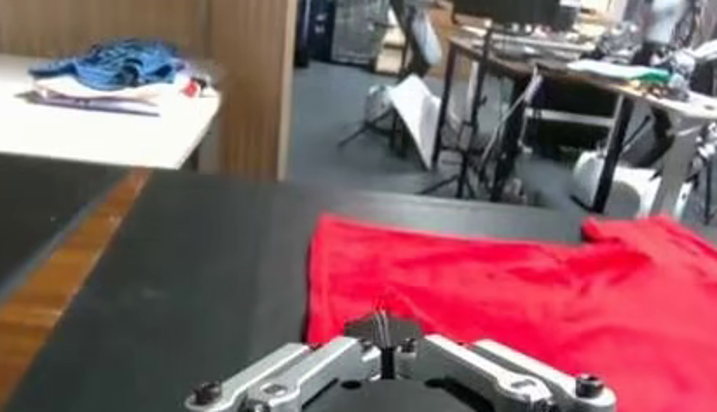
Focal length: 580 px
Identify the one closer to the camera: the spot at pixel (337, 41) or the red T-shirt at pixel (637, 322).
The red T-shirt at pixel (637, 322)
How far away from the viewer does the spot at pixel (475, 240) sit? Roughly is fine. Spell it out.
Five hundred ninety-three millimetres
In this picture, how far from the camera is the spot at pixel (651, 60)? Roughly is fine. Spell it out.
Two thousand seven hundred twenty-three millimetres
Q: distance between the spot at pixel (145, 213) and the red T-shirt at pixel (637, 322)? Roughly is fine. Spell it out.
Four hundred sixty-two millimetres
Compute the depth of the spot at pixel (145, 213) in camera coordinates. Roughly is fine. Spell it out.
Five hundred sixty-five millimetres
